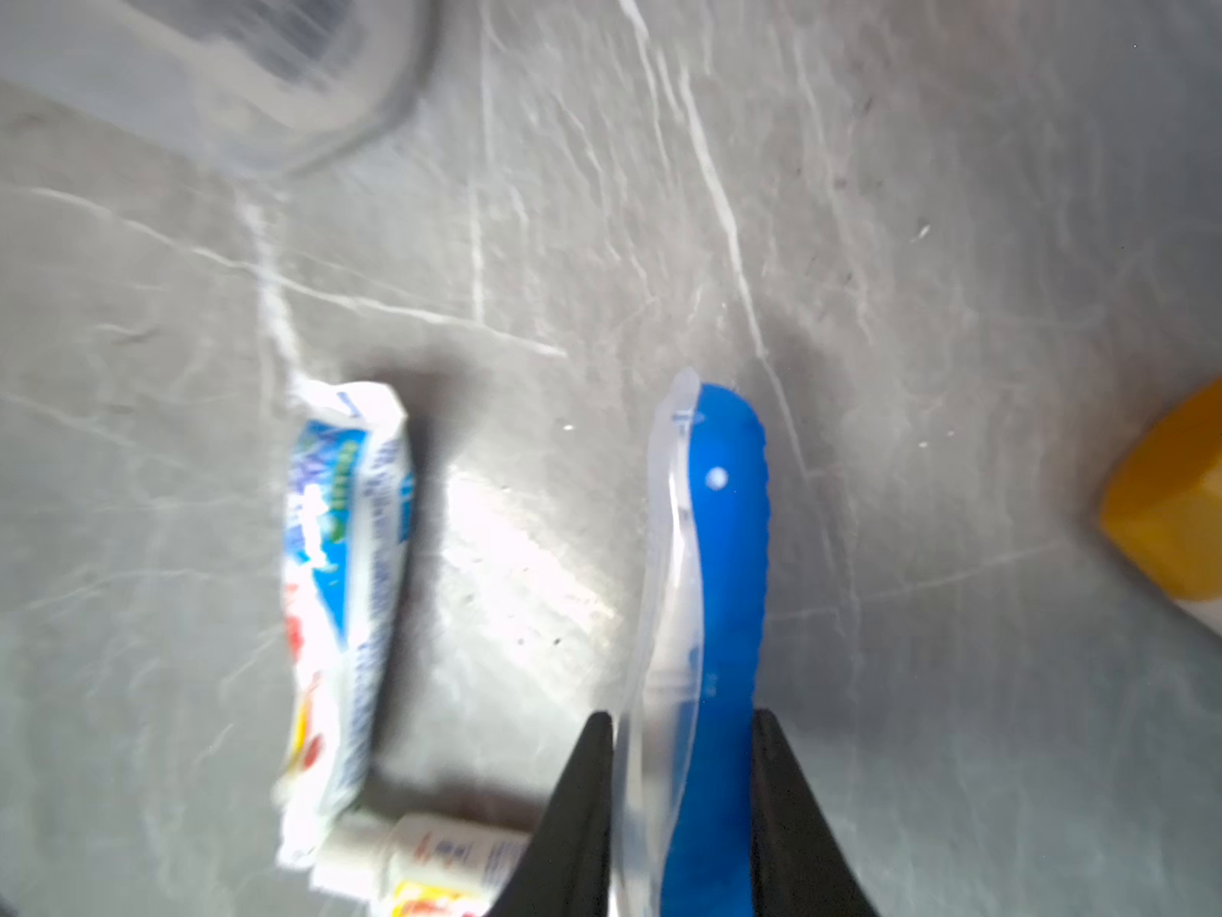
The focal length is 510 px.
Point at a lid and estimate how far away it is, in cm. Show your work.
Position in the image: (353, 851)
Edges: (320, 847), (383, 861)
Apparent span = sqrt((383 - 320)**2 + (861 - 847)**2) = 65 px
Real span ~ 1.5 cm
Depth = focal length * real span / apparent span = 510 * 1.5 / 65 = 11.8 cm
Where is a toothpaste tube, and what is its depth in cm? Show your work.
Position in the image: (348, 501)
Edges: (323, 841), (358, 382)
Apparent span = sqrt((358 - 323)**2 + (841 - 382)**2) = 460 px
Real span ~ 9.6 cm
Depth = focal length * real span / apparent span = 510 * 9.6 / 460 = 10.6 cm
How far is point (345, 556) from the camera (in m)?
0.104
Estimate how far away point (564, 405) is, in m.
0.115
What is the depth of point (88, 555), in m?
0.128
